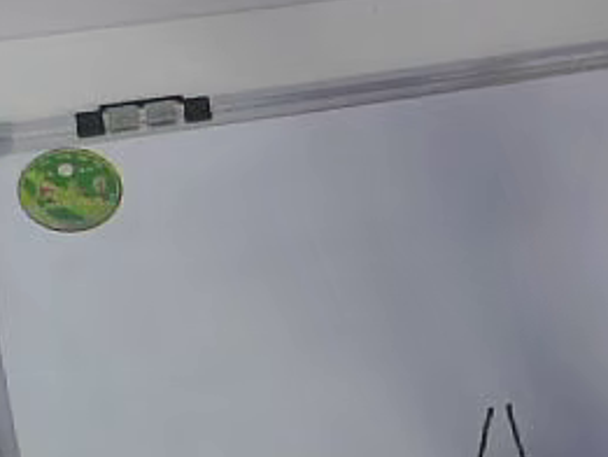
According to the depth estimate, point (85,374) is 552 millimetres from the camera.
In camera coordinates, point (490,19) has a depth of 742 millimetres.
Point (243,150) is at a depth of 649 millimetres.
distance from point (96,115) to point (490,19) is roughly 261 millimetres
